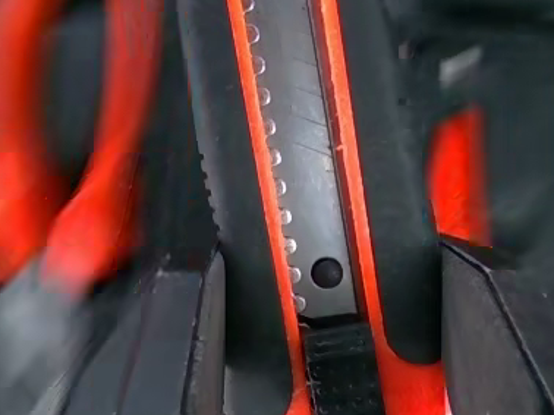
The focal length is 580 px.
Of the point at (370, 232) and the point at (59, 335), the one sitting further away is the point at (59, 335).
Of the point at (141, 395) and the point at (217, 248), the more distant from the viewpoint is the point at (217, 248).
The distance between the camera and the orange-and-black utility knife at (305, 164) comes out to 98 millimeters.
